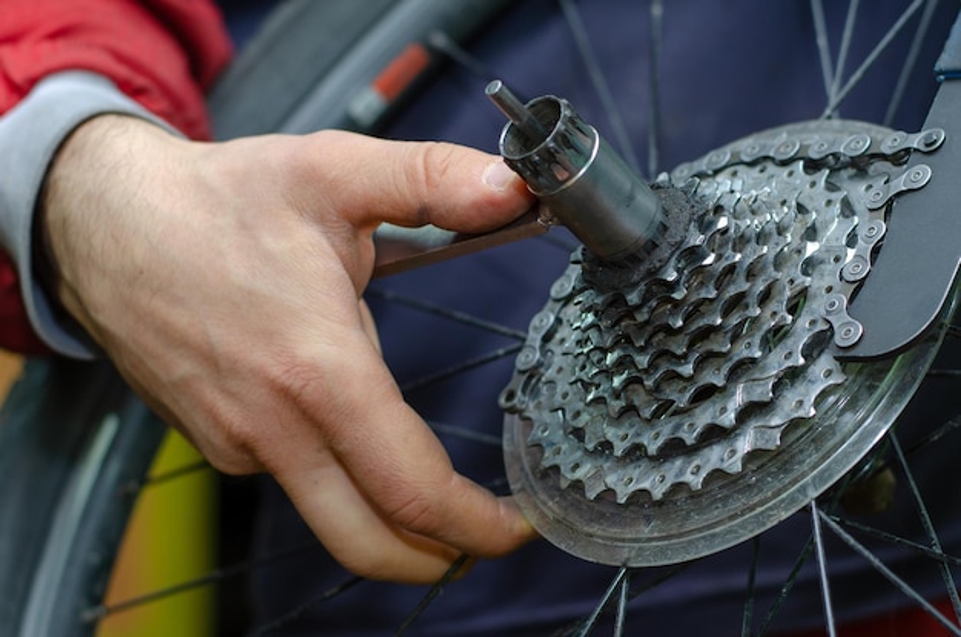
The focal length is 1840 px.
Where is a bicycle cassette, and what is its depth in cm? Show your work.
Position in the image: (713, 356)
Edge pixels: (559, 544), (894, 132)
Size in pixels = √((894 - 559)² + (544 - 132)²) = 531 px
True size ≈ 14.2 cm
Distance from the camera = focal length × true size / size in pixels = 1840 × 14.2 / 531 = 49.2 cm
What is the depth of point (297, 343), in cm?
53.1
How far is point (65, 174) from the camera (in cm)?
58.5
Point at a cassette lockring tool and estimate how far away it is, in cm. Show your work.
Position in the image: (579, 177)
Edge pixels: (488, 85), (650, 250)
Size in pixels = √((650 - 488)² + (250 - 85)²) = 231 px
True size ≈ 5.9 cm
Distance from the camera = focal length × true size / size in pixels = 1840 × 5.9 / 231 = 47.0 cm
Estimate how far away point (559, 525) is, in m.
0.506
